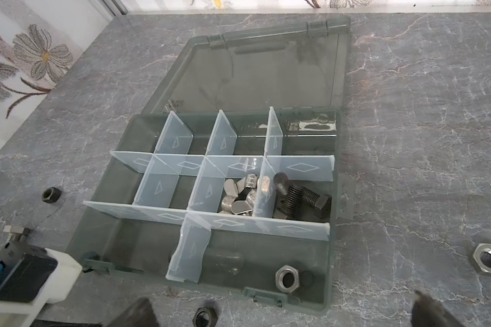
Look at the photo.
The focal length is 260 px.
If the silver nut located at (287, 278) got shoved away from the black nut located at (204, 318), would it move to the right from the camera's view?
Yes
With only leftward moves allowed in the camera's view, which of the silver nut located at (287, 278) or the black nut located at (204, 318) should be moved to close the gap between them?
The silver nut
